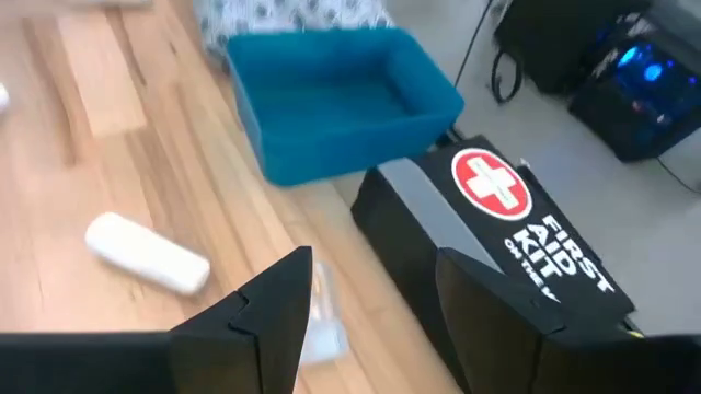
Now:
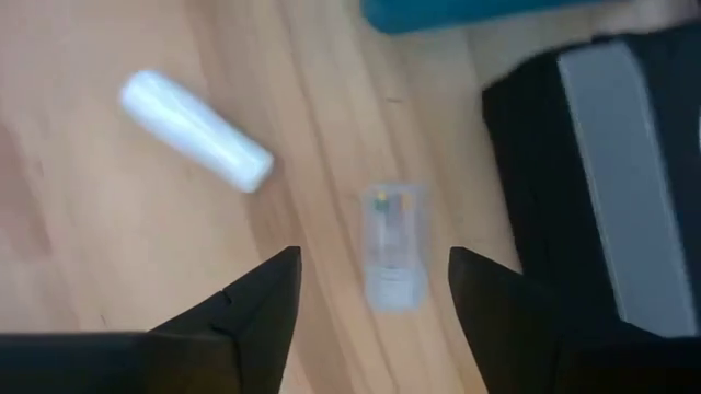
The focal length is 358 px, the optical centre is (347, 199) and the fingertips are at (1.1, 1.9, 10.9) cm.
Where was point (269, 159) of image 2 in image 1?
[206, 263]
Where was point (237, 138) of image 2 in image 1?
[178, 249]
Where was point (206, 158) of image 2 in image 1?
[155, 264]
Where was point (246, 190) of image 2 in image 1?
[188, 291]
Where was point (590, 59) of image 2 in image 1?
[394, 165]
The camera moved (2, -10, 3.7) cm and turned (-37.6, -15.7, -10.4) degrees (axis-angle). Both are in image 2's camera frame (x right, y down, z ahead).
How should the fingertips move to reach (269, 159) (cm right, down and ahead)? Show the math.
Match in image 1: (206, 263)
Lens distortion: small
With the camera's turn undone = (206, 263) rotated by (37.6, 15.7, 10.4) degrees = (316, -4)
Shift in y = -4 - 159 = -163 px
Pixels from centre = -4 - 199 = -203 px
Depth = (focal length * move down - pixels from centre * move ahead) / shift = (358 * (-10) - (-203) * 3.7) / (-163) = (-3580 - (-751.1)) / (-163) = -2828.9 / (-163) = 17.4 cm
Right of the camera = (x - centre x) * depth / focal length = (269 - 347) * 17.4 / 358 = -3.8 cm
Down from the camera = (y - centre y) * depth / focal length = (159 - 199) * 17.4 / 358 = -1.9 cm
From the fingertips = (right, down, depth) - fingertips = (-3.8, -1.9, 17.4) - (1.1, 1.9, 10.9) = (-4.9, -3.8, 6.5) cm
Between the fingers? no
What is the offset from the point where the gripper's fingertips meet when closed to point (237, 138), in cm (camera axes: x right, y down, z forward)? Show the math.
Match in image 1: (178, 249)
Lens distortion: small
With the camera's turn undone = (178, 249) rotated by (37.6, 15.7, 10.4) degrees = (289, -25)
Shift in y = -25 - 138 = -163 px
Pixels from centre = -25 - 199 = -224 px
Depth = (focal length * move down - pixels from centre * move ahead) / shift = (358 * (-10) - (-224) * 3.7) / (-163) = (-3580 - (-828.8)) / (-163) = -2751.2 / (-163) = 16.9 cm
Right of the camera = (x - centre x) * depth / focal length = (237 - 347) * 16.9 / 358 = -5.2 cm
Down from the camera = (y - centre y) * depth / focal length = (138 - 199) * 16.9 / 358 = -2.9 cm
From the fingertips = (right, down, depth) - fingertips = (-5.2, -2.9, 16.9) - (1.1, 1.9, 10.9) = (-6.3, -4.8, 6.0) cm
Between the fingers? no
